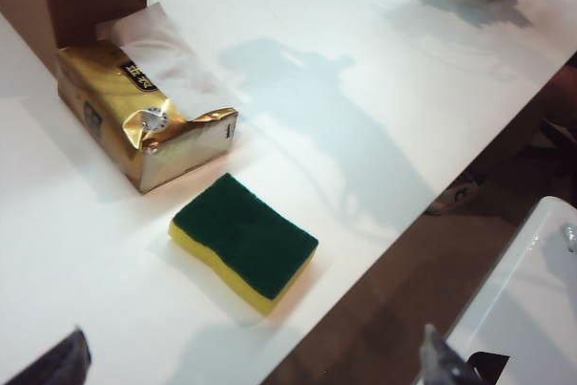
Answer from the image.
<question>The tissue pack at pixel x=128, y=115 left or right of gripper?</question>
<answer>left</answer>
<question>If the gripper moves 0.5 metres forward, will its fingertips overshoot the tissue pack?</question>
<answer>yes</answer>
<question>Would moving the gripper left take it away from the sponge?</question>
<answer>no</answer>
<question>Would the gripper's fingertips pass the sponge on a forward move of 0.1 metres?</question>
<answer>no</answer>
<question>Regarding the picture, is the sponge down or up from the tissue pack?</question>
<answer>down</answer>
